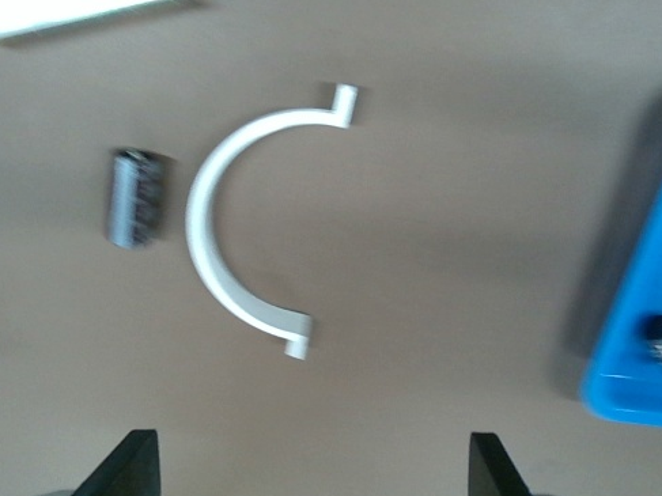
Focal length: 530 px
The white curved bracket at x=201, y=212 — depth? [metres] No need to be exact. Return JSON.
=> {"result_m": 0.36}
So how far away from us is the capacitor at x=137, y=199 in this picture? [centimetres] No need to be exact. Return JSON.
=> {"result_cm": 35}
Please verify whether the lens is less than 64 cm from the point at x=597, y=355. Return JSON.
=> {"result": true}
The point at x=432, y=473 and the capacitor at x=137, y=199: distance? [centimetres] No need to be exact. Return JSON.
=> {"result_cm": 35}
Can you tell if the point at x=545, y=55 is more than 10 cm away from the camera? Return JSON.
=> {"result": true}
